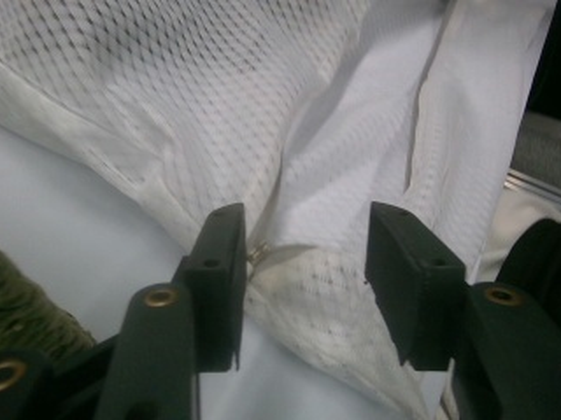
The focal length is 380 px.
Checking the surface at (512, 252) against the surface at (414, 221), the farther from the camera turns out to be the surface at (512, 252).
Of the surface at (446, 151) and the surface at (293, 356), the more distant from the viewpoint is the surface at (446, 151).
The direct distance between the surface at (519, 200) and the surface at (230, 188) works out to 11.1 in.
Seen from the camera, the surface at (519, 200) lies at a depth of 13.4 in.
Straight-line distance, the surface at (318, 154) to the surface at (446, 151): 3.3 in.
